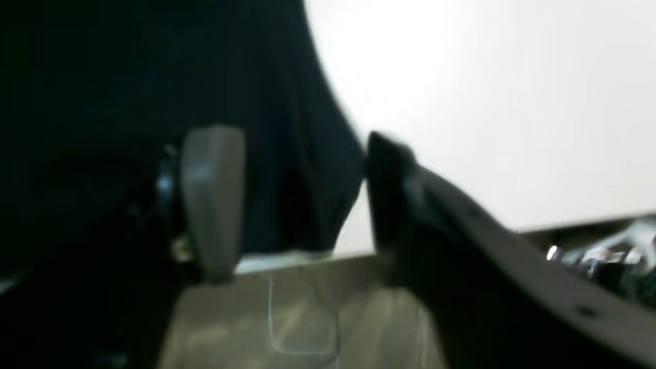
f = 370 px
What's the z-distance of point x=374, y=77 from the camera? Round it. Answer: 7 inches
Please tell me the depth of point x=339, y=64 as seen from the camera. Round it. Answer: 6 inches
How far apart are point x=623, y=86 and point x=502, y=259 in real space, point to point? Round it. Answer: 10 inches
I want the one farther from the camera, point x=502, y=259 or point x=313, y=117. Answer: Point x=313, y=117
